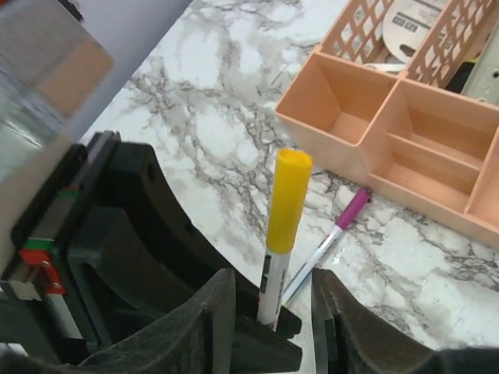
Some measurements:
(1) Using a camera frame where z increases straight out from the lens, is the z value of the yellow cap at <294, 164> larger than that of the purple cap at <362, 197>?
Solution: no
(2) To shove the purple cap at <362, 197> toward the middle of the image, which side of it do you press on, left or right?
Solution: right
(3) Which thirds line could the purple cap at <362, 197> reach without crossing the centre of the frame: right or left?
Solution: right
